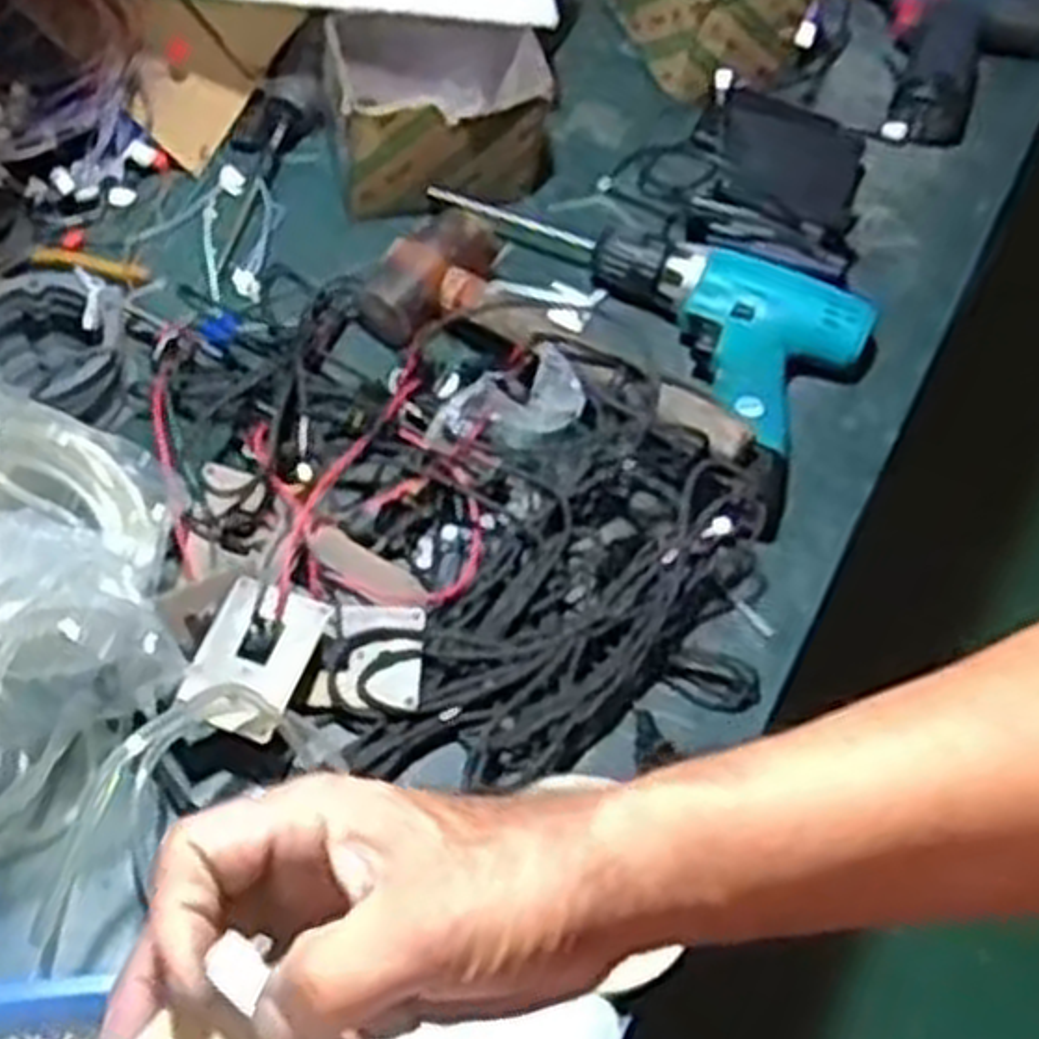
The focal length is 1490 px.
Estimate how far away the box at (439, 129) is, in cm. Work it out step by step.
Endpoints: (324, 90), (556, 90)
True span: about 16.5 cm
Span in the image = 556 - 324 = 232 px
Distance from the camera = focal length * true span / span in the image = 1490 * 16.5 / 232 = 106.0 cm
